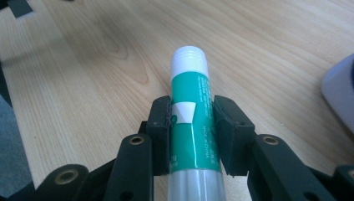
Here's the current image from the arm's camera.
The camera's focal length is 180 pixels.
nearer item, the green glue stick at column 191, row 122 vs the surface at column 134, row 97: The green glue stick at column 191, row 122.
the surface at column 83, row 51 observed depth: 18 cm.
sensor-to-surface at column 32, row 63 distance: 17 cm.
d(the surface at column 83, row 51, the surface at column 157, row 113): 13 cm.
